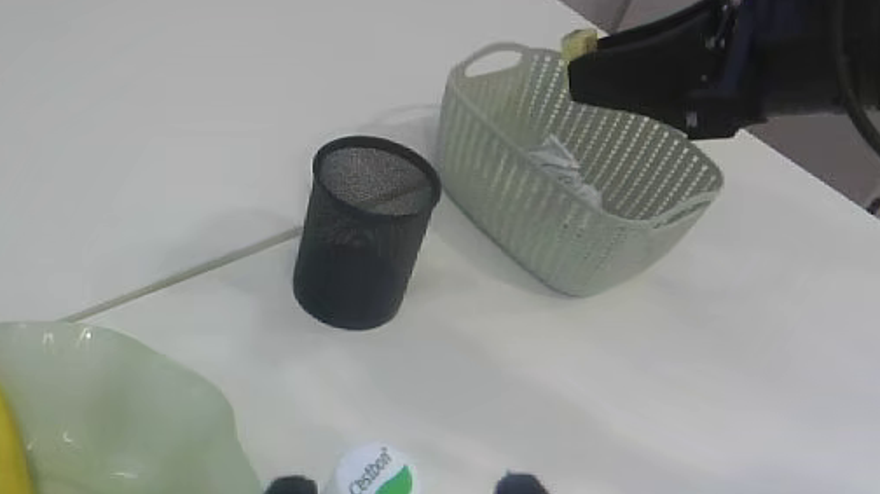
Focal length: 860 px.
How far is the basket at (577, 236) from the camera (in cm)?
65.3
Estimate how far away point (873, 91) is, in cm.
40.4
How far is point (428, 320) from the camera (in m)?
0.612
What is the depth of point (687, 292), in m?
0.703
